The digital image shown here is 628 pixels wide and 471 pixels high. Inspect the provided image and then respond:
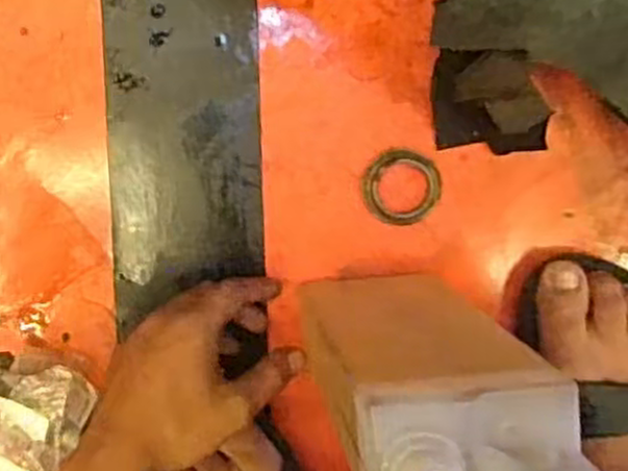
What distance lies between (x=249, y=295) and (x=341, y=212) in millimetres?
88

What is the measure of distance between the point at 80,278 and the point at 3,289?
0.05 meters

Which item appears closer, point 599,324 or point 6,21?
point 6,21

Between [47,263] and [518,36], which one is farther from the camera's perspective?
[47,263]

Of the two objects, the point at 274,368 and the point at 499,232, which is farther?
the point at 499,232

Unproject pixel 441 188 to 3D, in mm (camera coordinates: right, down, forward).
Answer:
(79, -32, 538)

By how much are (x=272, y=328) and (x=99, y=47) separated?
0.732ft

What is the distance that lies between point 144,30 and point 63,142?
0.301 feet

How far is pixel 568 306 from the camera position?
0.54m

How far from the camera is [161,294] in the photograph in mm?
525

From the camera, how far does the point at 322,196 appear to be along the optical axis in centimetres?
53.0

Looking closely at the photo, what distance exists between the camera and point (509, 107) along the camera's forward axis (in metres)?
0.50

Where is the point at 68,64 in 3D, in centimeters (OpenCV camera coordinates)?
(-16.0, -11.2, 48.2)

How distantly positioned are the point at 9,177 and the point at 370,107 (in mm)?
244

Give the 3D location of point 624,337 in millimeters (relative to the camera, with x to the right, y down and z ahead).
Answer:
(183, 60, 540)

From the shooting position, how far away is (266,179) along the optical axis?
0.52m

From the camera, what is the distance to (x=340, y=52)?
20.11 inches

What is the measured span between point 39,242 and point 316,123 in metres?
0.20

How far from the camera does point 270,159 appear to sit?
0.52 meters

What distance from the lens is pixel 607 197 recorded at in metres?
0.56

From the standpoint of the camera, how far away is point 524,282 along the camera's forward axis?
0.55 metres
